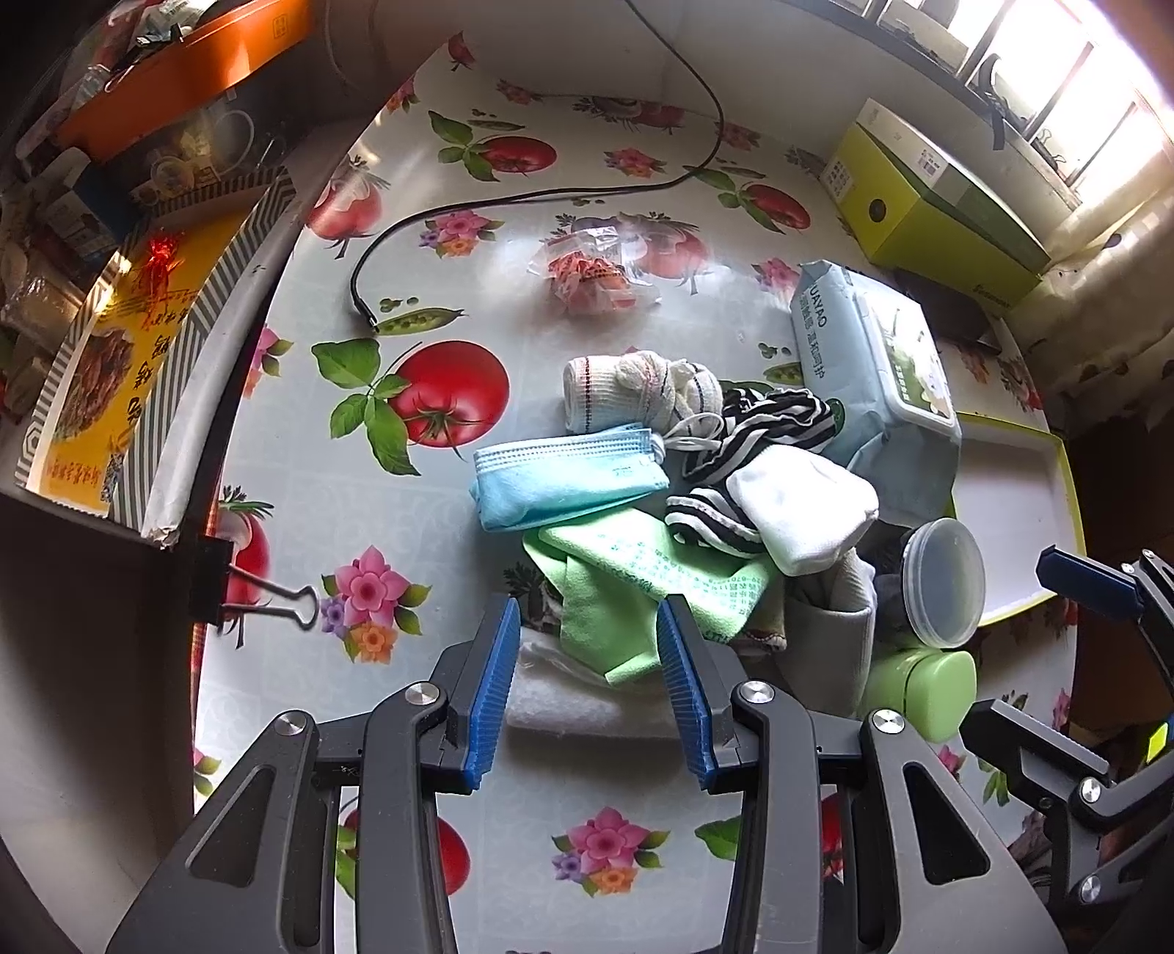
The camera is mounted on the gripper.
The true width of the blue face mask at (527, 485) is thirty-four millimetres.
